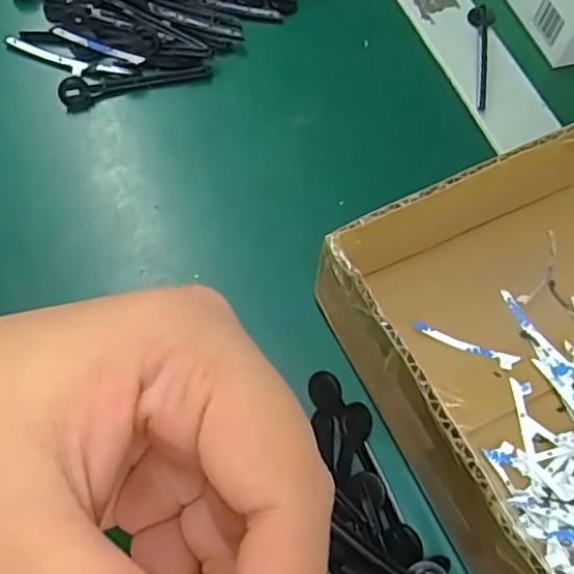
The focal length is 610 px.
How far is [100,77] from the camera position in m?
0.308

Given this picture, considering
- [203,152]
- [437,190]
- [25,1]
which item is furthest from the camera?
[25,1]

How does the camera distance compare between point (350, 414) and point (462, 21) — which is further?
point (462, 21)

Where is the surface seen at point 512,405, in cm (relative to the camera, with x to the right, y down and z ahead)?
(8.9, 4.7, 24.1)

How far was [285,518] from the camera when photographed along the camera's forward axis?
106 mm

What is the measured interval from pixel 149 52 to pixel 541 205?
20.6 centimetres

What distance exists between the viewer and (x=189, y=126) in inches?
11.88

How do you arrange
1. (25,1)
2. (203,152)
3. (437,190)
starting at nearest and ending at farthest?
(437,190) < (203,152) < (25,1)

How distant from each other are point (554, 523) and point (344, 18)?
0.264 m

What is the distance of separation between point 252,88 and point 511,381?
0.612 ft

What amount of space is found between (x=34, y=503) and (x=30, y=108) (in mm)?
249

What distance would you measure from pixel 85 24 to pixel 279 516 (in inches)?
11.53

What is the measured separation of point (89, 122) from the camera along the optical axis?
0.299 m

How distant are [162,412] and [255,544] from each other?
0.028 metres

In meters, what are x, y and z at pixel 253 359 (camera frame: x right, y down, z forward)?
(-0.006, 0.014, 0.119)

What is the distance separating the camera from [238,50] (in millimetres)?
321

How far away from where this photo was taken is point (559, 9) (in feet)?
1.043

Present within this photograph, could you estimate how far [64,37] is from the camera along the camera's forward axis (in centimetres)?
31.1

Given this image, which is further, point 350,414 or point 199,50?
point 199,50

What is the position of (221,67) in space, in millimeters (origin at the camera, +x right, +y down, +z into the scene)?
(-34, -113, 317)

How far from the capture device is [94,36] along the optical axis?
312mm

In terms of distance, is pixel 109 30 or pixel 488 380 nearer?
pixel 488 380

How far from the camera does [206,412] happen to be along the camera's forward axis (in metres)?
0.110
